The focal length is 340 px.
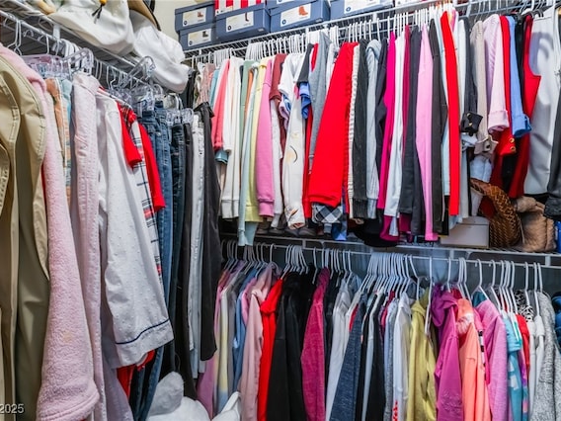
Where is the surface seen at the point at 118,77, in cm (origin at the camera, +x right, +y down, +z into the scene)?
(-54, -44, 113)

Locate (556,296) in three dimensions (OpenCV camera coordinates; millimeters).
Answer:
(989, 310, 1210)

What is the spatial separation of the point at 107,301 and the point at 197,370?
56 centimetres

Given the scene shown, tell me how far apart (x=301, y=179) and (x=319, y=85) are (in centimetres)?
35

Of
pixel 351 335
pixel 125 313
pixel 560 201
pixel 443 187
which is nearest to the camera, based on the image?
pixel 125 313

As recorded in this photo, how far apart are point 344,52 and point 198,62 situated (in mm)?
886

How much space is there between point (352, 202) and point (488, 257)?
0.76 m

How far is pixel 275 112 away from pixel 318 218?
470mm

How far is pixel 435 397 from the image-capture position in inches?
43.3

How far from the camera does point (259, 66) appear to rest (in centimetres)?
138

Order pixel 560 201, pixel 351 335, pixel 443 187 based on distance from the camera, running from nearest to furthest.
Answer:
pixel 560 201
pixel 443 187
pixel 351 335

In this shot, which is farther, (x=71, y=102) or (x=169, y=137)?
(x=169, y=137)

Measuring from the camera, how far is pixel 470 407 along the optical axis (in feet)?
3.43

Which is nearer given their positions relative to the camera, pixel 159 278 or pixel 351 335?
pixel 159 278

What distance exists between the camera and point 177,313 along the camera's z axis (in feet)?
3.45

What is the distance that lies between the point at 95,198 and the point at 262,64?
93cm

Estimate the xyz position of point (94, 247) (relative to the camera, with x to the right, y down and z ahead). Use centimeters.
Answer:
(-37, 7, 69)

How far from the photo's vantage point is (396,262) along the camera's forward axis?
57.7 inches

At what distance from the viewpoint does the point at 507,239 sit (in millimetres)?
1191

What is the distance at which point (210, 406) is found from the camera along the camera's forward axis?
130cm

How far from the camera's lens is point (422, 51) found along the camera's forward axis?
1112 mm

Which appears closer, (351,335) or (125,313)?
(125,313)

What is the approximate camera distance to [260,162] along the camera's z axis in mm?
1302
